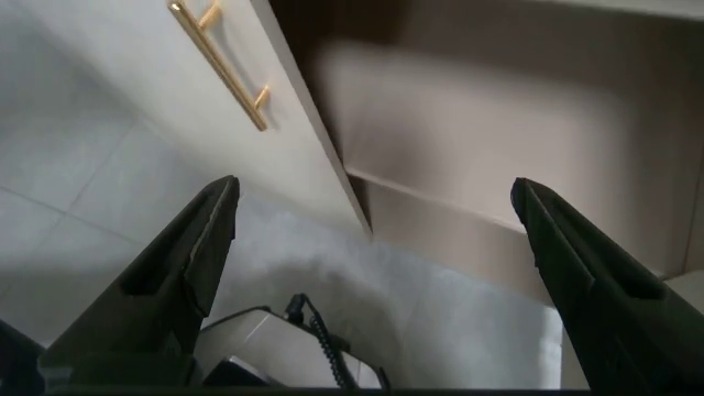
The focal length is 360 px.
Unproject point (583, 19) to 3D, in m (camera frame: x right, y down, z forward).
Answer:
(0.356, -0.272, 0.546)

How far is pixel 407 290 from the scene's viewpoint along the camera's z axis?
2.764ft

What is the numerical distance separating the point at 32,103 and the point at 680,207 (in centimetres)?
85.4

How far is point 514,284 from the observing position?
0.67m

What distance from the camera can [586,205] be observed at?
43.5 cm

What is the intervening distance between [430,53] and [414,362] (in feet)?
2.08

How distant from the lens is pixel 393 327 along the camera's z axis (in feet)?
2.70

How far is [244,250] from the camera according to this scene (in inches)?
37.80

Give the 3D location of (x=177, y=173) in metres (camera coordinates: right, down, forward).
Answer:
(-0.377, -0.051, 0.780)

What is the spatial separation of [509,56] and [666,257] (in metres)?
0.34

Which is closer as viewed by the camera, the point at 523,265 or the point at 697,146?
the point at 697,146

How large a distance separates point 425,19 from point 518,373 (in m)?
0.71

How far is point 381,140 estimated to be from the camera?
0.52 m

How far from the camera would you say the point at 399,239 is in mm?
770

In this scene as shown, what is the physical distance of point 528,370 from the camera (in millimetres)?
738

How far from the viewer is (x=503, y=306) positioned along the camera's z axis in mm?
789

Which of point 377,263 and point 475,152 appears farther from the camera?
point 377,263

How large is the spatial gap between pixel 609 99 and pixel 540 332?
50.1 centimetres

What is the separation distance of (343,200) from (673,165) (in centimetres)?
45.2

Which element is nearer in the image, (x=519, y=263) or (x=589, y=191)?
(x=589, y=191)

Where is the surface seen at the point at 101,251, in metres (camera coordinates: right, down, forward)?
(-0.497, 0.110, 0.712)
